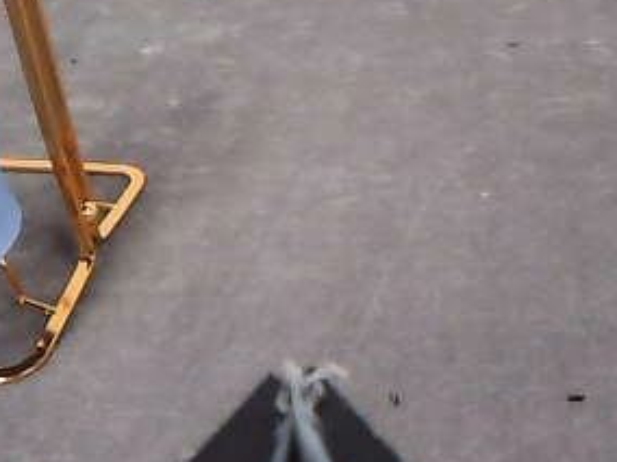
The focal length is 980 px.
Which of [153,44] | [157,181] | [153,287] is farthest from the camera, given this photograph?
[153,44]

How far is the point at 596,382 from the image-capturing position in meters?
0.29

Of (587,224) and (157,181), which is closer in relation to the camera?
(587,224)

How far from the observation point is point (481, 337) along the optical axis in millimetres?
311

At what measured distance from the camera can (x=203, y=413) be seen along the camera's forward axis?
293mm

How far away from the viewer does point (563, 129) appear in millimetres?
409

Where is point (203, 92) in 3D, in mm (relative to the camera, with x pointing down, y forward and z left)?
(-66, 463, 50)

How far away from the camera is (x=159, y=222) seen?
37.7cm

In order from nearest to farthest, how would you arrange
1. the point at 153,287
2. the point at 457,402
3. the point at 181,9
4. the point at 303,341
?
the point at 457,402 → the point at 303,341 → the point at 153,287 → the point at 181,9

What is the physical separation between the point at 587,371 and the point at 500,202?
92 mm

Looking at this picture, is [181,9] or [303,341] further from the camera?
[181,9]

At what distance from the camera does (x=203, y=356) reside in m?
0.31

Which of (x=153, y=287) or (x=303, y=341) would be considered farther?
(x=153, y=287)

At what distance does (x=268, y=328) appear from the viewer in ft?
1.05

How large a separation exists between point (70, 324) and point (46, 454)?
5.7 cm

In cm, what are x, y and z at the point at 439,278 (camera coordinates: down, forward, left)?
(1.6, 33.6, -4.5)

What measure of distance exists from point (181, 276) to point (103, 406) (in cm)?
6.4

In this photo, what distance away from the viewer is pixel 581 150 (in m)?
0.40

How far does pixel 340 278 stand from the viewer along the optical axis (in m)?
0.34

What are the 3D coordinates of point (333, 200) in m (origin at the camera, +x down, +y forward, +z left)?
(-0.012, 0.380, -0.010)

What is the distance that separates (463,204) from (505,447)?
11.9 cm

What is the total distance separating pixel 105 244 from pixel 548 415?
174 mm

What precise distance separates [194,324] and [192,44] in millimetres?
225
